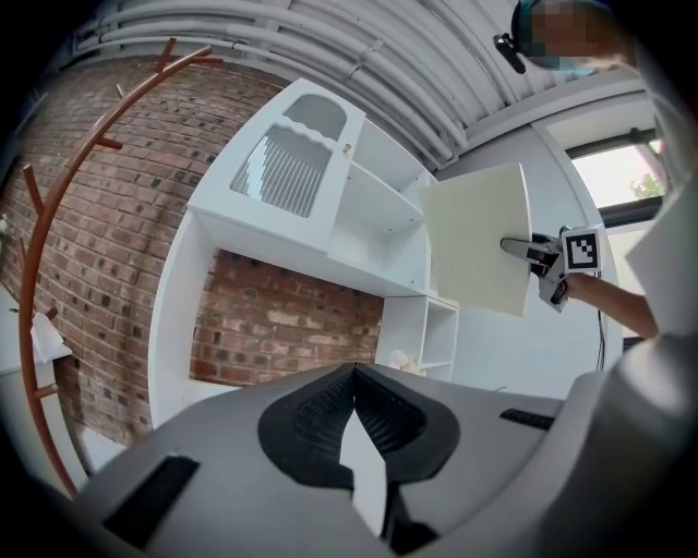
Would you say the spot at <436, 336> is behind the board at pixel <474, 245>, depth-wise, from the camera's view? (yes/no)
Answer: yes
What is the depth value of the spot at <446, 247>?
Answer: 360 millimeters
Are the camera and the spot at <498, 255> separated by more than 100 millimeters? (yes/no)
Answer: yes
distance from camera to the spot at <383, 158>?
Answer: 673 millimeters
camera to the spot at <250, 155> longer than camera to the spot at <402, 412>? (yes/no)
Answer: yes
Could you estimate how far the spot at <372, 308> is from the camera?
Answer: 813 millimeters
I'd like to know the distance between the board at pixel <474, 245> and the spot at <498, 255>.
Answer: 55 millimeters
